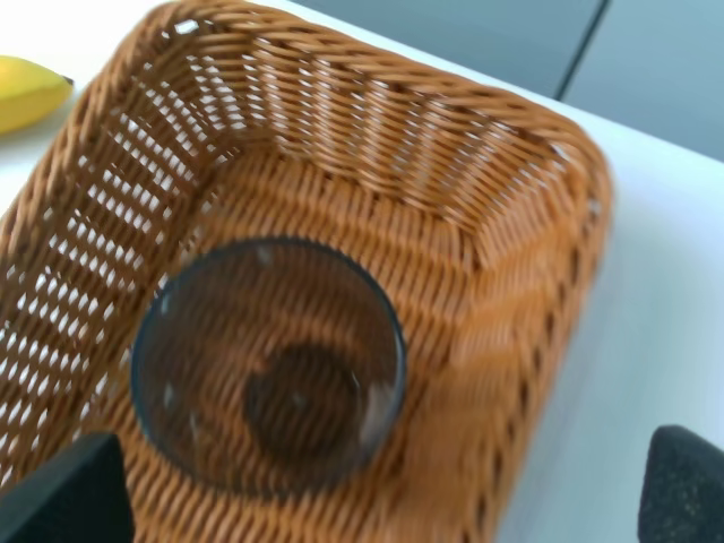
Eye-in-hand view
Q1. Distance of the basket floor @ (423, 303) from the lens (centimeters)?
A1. The depth is 31.6 centimeters.

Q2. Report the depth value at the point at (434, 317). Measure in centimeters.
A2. About 31.4 centimeters from the camera.

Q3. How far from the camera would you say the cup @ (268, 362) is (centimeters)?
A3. 29.4 centimeters from the camera.

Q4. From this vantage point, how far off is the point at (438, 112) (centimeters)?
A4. That's 28.7 centimeters.

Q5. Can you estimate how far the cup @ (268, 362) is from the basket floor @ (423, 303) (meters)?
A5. The distance is about 0.076 meters.

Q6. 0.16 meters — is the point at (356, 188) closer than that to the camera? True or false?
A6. False

